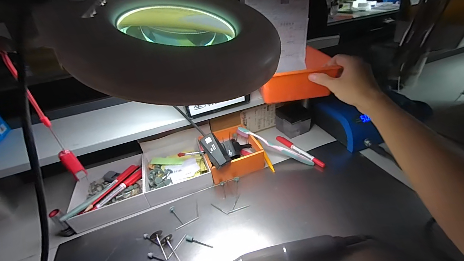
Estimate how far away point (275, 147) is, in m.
0.47
